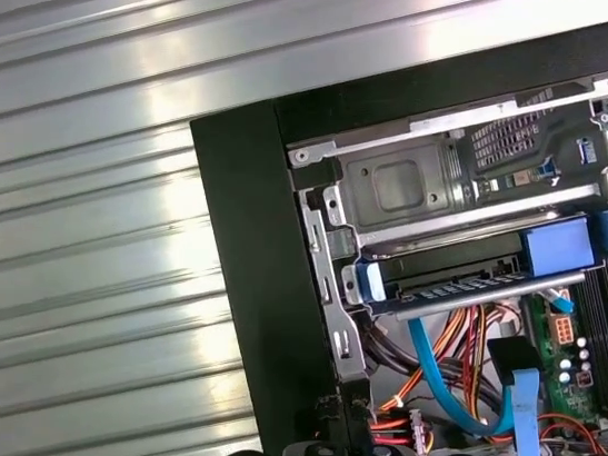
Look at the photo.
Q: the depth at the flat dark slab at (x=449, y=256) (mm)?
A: I'd estimate 196 millimetres.
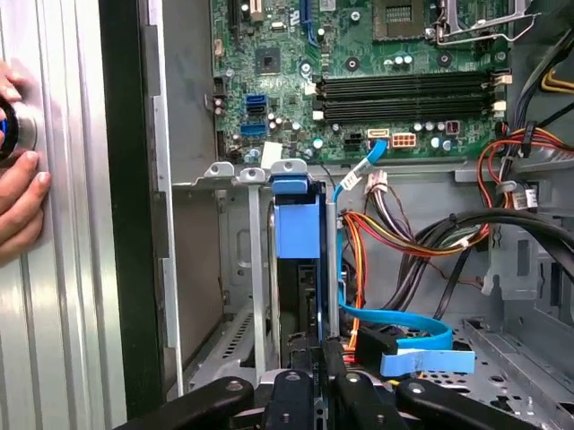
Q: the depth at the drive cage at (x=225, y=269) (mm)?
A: I'd estimate 337 millimetres.
